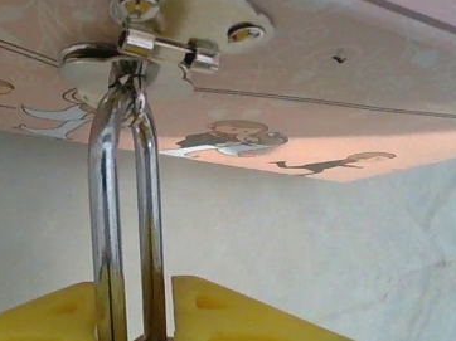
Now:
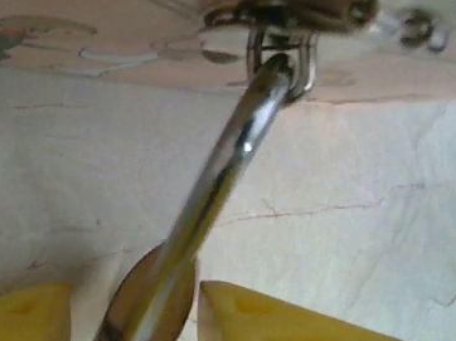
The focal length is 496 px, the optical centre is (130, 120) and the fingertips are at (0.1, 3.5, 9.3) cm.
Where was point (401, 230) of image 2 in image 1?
[419, 317]
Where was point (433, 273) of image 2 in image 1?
out of view
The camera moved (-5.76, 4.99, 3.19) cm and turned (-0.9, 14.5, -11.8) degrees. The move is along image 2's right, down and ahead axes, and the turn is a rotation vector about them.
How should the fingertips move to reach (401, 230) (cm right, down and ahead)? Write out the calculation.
Match in image 1: (419, 317)
Lens distortion: small
Corrected for the turn = (419, 317) rotated by (0.9, -14.5, 11.8) degrees = (230, 327)
Shift in x = 230 − 401 = -171 px
Pixels from centre = 230 − 130 = 100 px
Depth = (focal length × move right − pixels from centre × move ahead) / shift = (496 × (-5.76) − 100 × 3.19) / (-171) = (-2856.96 − 319) / (-171) = -3175.96 / (-171) = 18.6 cm
Right of the camera ≈ 10.3 cm
Down from the camera ≈ 4.2 cm
Offset = (right, down, depth) − fingertips = (10.3, 4.2, 18.6) − (0.1, 3.5, 9.3) = (10.2, 0.7, 9.3) cm
Between the fingers? no
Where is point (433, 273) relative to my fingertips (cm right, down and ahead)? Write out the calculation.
Match in image 1: out of view, so can't triangulate
Estimated depth ≈ 20.0 cm
Right of the camera ≈ 12.4 cm
Down from the camera ≈ 6.3 cm
Offset = (right, down, depth) − fingertips = (12.4, 6.3, 20.0) − (0.1, 3.5, 9.3) = (12.3, 2.8, 10.7) cm
Between the fingers? no
